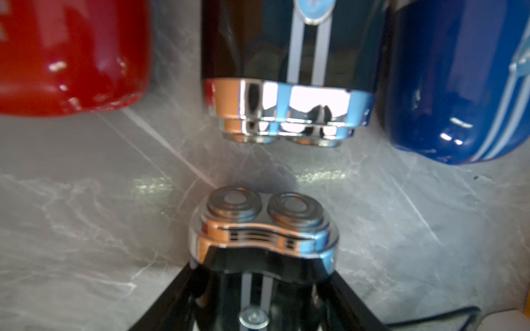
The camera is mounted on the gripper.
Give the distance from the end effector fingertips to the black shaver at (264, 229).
It's 4.7 cm.
